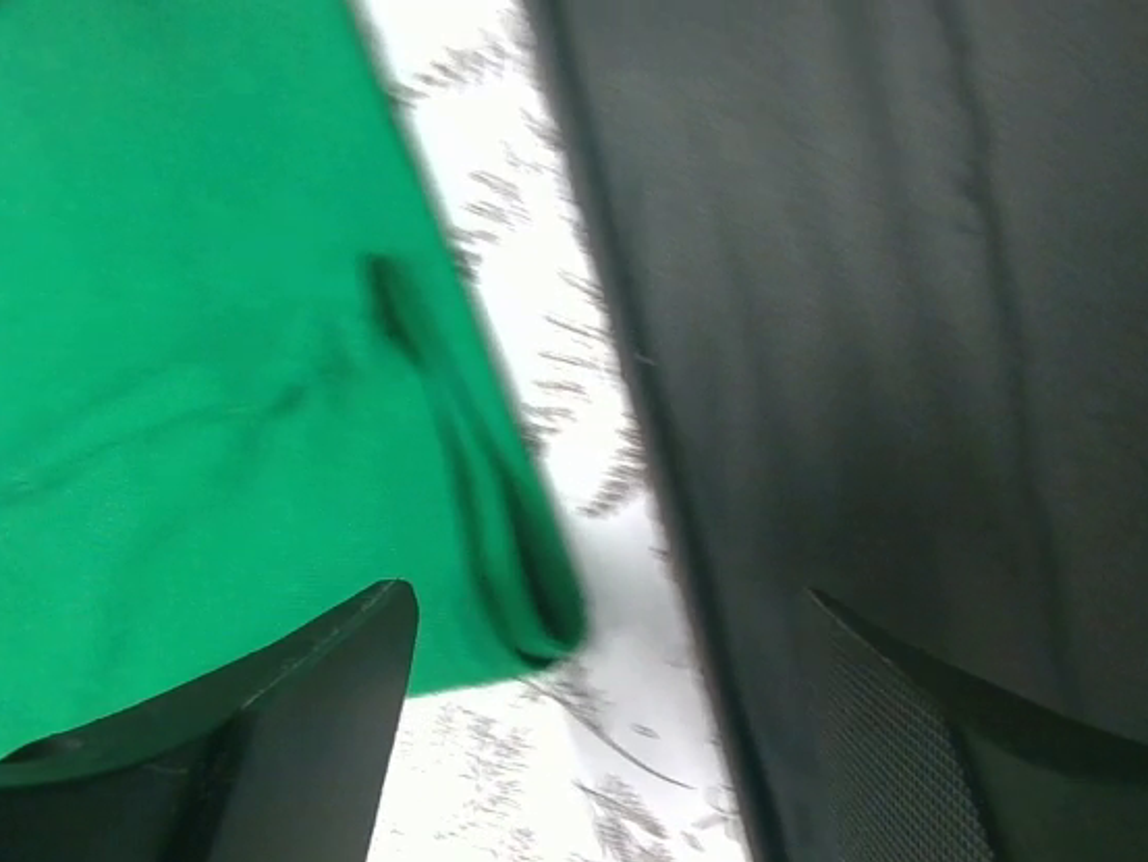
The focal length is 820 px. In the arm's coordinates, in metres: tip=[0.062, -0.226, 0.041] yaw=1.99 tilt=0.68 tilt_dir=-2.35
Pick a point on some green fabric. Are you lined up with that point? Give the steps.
Green fabric: pixel (235, 414)
Going straight down, the gripper lands at: (633, 561)
Error right in the image ~ -0.097 m
Error up in the image ~ 0.028 m
Image right, in the arm's axes = (cos(yaw), sin(yaw)) = (cos(1.99), sin(1.99)) = (-0.407, 0.913)
Image up, in the arm's axes = (-sin(yaw), cos(yaw)) = (-0.913, -0.407)
Move = error right * image right + error up * image up = -0.097 * (-0.407, 0.913) + 0.028 * (-0.913, -0.407) = (0.014, -0.100) m
New position = tip + move = (0.062, -0.226) + (0.014, -0.100) = (0.076, -0.326) m
Distance to move = sqrt(0.014**2 + (-0.100)**2) = 0.101 m
Lined up (within 0.02 m)? 0.101 >= 0.02, so no
